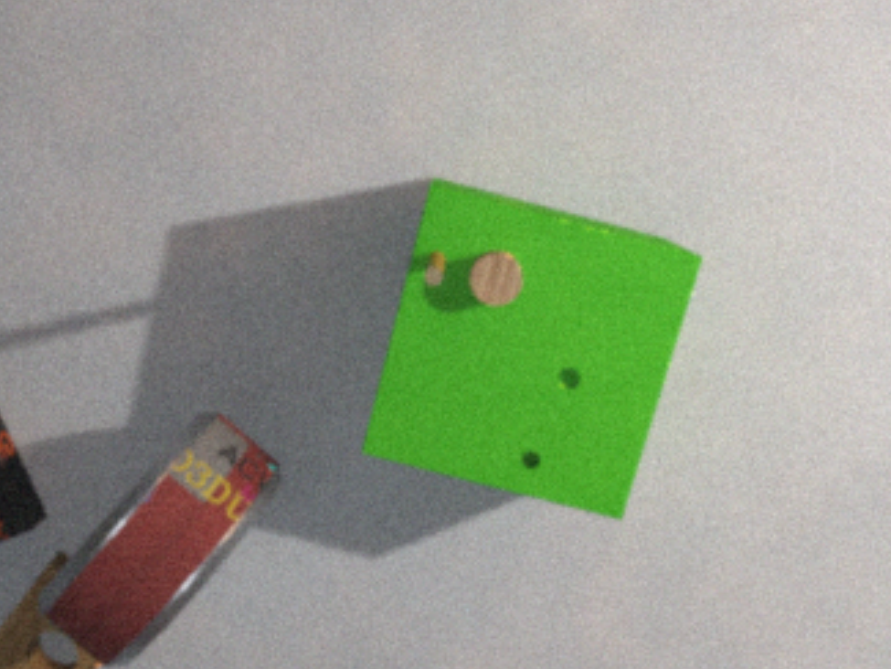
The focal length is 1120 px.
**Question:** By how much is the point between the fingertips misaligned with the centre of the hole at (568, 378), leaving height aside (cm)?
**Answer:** 3.4

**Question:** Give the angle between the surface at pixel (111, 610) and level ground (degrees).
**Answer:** 13

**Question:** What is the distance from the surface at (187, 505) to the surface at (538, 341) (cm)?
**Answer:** 11.6

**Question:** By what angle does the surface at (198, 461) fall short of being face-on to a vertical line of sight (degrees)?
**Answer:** 59

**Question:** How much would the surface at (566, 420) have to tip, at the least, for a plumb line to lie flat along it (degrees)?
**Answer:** 90

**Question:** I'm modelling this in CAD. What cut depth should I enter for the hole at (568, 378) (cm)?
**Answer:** 0.4

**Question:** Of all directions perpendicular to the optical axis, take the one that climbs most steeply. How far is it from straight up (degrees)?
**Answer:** 80

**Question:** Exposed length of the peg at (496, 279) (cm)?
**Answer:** 0.9

